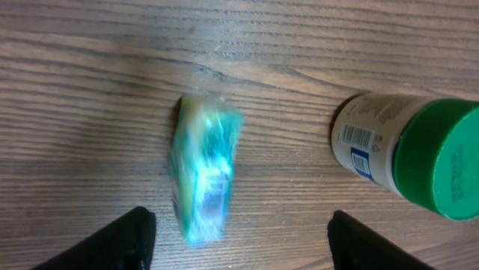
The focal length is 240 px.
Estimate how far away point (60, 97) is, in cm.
14.1
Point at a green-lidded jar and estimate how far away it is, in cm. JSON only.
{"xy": [405, 137], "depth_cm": 13.4}
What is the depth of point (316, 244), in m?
0.22
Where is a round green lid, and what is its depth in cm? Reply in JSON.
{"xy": [436, 157], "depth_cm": 11.9}
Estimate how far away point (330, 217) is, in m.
0.22
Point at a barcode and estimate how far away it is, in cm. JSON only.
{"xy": [358, 136], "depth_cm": 16.8}
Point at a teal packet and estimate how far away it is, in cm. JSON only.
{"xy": [210, 121], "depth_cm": 12.5}
